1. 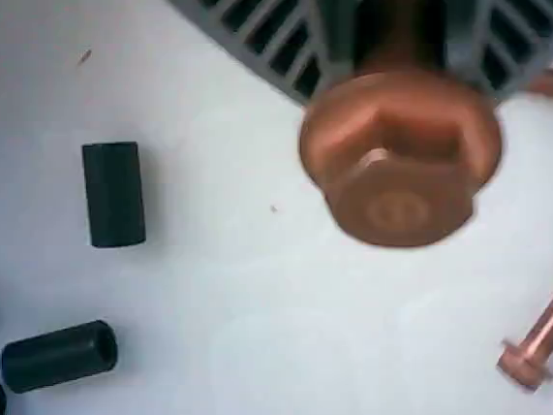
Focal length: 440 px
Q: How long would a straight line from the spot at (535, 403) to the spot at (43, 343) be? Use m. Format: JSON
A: {"result_m": 0.330}
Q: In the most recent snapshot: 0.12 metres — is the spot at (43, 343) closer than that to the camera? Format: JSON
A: {"result": false}
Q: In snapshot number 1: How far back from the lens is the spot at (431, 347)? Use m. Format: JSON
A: {"result_m": 0.300}
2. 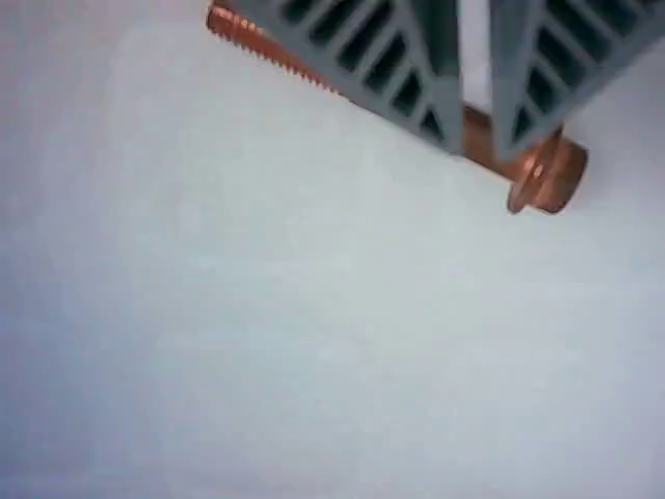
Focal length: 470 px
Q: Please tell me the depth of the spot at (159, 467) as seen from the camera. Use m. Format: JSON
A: {"result_m": 0.176}
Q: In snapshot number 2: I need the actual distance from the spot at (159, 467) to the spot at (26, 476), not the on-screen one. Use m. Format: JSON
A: {"result_m": 0.050}
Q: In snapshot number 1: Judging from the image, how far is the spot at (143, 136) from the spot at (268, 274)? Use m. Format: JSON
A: {"result_m": 0.138}
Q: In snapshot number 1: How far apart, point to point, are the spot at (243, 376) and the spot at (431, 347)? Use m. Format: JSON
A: {"result_m": 0.131}
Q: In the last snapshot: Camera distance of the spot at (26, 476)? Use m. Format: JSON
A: {"result_m": 0.175}
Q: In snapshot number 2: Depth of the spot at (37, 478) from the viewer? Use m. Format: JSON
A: {"result_m": 0.175}
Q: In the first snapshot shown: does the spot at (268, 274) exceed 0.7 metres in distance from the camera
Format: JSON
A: {"result": false}
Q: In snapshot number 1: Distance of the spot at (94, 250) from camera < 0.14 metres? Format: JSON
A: {"result": false}
